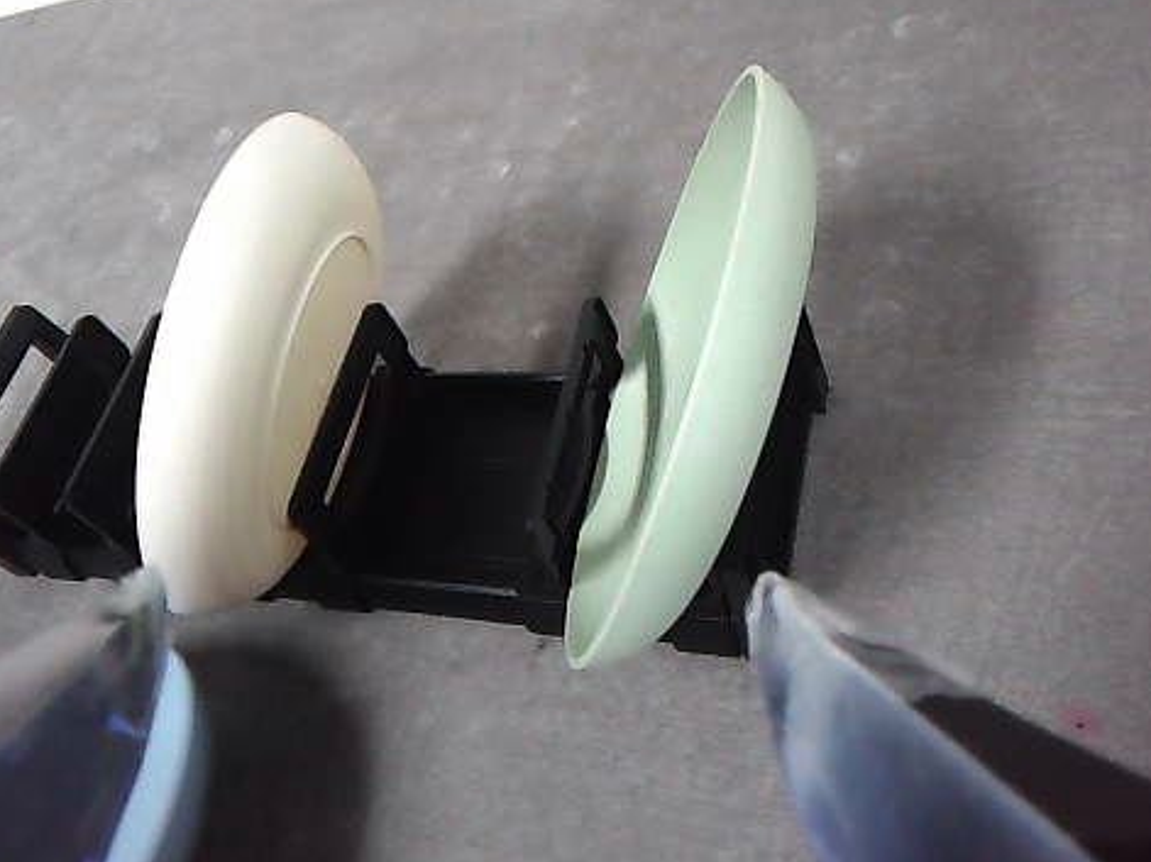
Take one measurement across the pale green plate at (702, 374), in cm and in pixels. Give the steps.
Physical span ≈ 16.3 cm
Opposite edges: (605, 663), (795, 103)
Apparent span = √((795 − 605)² + (663 − 103)²) = 591 px
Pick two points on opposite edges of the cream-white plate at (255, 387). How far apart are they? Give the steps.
Physical span ≈ 18.1 cm
Opposite edges: (180, 611), (321, 123)
Apparent span = √((321 − 180)² + (611 − 123)²) = 508 px
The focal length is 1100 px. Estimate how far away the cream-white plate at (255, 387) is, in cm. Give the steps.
Distance from the camera = focal length × physical span / apparent span = 1100 × 18.1 / 508 = 39.2 cm
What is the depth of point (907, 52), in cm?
52.6
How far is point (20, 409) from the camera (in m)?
0.65
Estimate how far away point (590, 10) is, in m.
0.65
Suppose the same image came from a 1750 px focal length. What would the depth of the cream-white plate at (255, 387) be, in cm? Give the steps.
Distance from the camera = focal length × physical span / apparent span = 1750 × 18.1 / 508 = 62.4 cm
